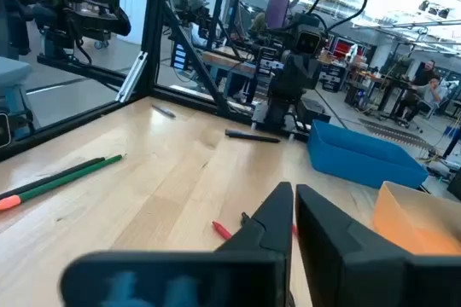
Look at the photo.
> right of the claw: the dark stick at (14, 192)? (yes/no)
No
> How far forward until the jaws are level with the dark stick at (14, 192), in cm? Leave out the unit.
16.6
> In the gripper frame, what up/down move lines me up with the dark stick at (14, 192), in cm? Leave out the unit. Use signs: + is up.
-9.0
